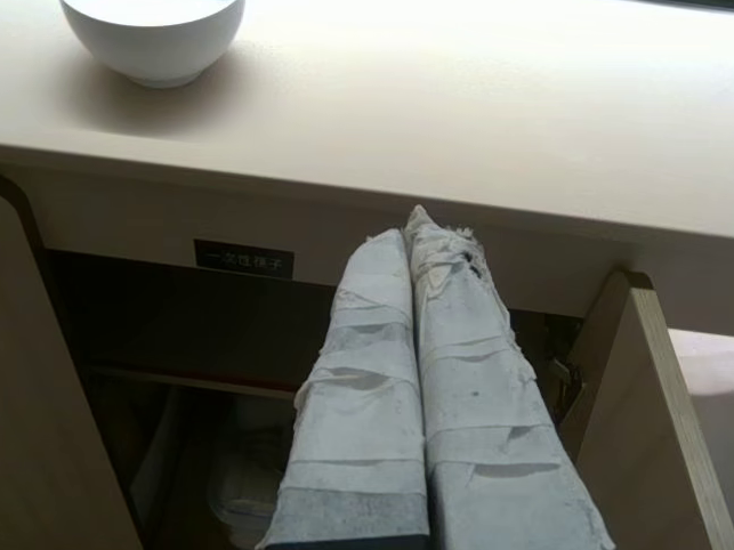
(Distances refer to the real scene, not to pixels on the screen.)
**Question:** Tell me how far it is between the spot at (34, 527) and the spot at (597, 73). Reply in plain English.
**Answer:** About 846 millimetres.

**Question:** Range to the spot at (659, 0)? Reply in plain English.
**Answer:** 600 millimetres from the camera.

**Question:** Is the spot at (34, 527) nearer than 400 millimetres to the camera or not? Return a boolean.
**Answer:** False

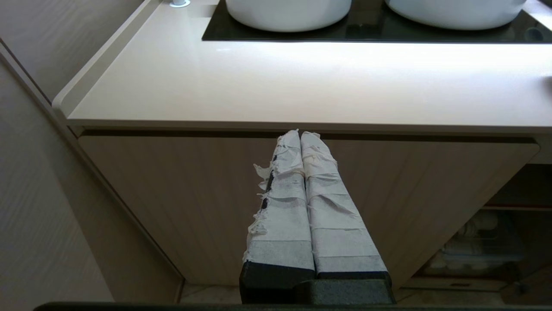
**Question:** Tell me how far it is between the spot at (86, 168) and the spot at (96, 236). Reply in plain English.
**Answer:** About 177 millimetres.

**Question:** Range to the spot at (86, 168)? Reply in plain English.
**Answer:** 625 millimetres from the camera.

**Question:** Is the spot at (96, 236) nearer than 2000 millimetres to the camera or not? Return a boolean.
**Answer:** True

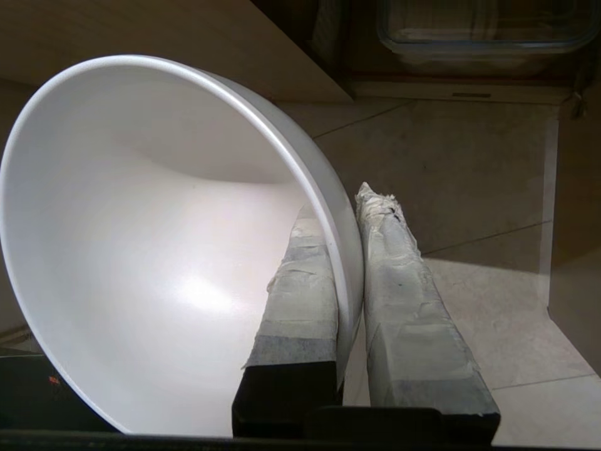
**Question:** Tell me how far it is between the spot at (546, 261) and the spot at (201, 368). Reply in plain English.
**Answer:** About 821 millimetres.

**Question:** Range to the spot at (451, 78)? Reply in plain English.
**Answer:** 699 millimetres from the camera.

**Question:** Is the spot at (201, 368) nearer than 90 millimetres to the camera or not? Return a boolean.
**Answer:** False

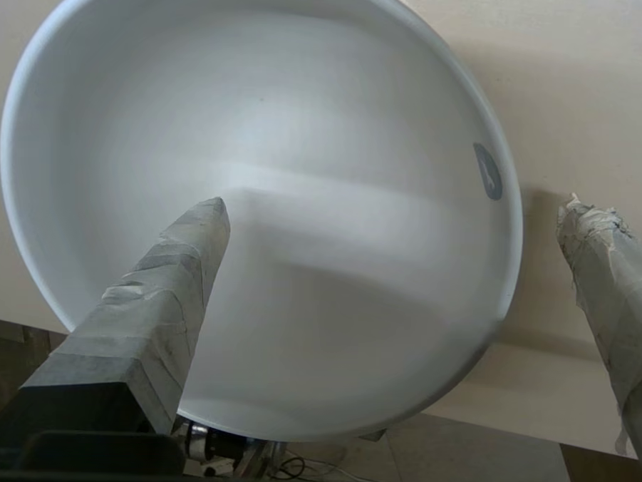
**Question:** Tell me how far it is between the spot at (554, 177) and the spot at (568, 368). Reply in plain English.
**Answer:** About 79 millimetres.

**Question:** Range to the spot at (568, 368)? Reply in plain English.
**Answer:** 171 millimetres from the camera.

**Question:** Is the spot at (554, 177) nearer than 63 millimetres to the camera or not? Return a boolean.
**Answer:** False

